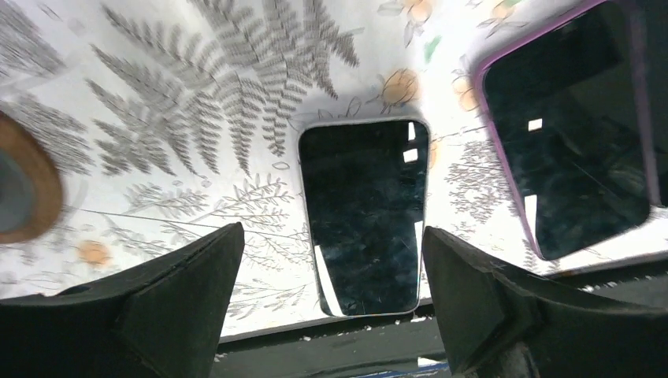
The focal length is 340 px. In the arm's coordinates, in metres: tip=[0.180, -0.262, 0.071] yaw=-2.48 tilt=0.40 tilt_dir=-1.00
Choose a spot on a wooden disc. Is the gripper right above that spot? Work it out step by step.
Wooden disc: pixel (38, 183)
Going straight down, the gripper lands at: (328, 186)
Gap right in the picture ≈ -0.164 m
Gap up in the picture ≈ 0.004 m
Picture right, in the arm's axes = (cos(yaw), sin(yaw)) = (cos(-2.48), sin(-2.48)) = (-0.789, -0.614)
Picture up, in the arm's axes = (-sin(yaw), cos(yaw)) = (0.614, -0.789)
Move = gap right × picture right + gap up × picture up = -0.164 × (-0.789, -0.614) + 0.004 × (0.614, -0.789) = (0.132, 0.098) m
Goal = tip + move = (0.180, -0.262) + (0.132, 0.098) = (0.312, -0.164) m
Length of the move = √(0.132² + 0.098²) = 0.164 m
Lined up (within 0.02 m)? 0.164 ≥ 0.02, so no
